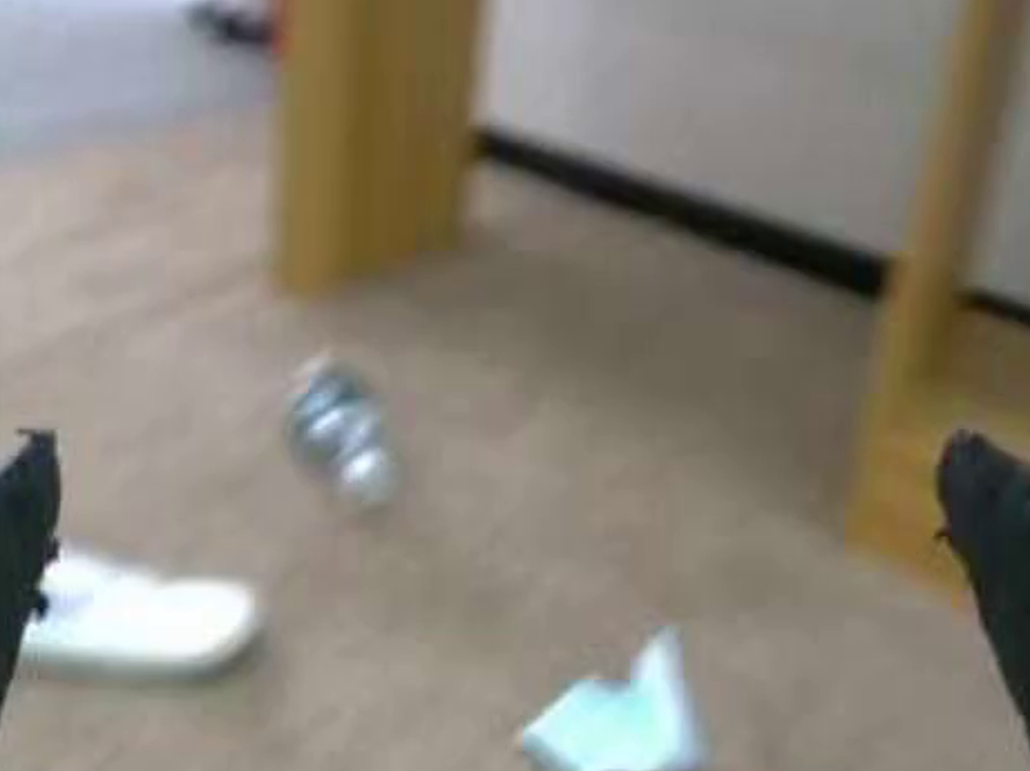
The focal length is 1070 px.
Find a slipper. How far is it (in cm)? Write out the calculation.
Position in the image: (121, 620)
Endpoints: (132, 676), (153, 573)
Size in the image = sqrt((153 - 132)**2 + (676 - 573)**2) = 105 px
Physical size ~ 7.3 cm
Distance from the camera = focal length * physical size / size in the image = 1070 * 7.3 / 105 = 74.4 cm
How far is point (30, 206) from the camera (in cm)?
148.3
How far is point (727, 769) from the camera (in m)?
0.748
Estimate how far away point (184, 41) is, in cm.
239.7
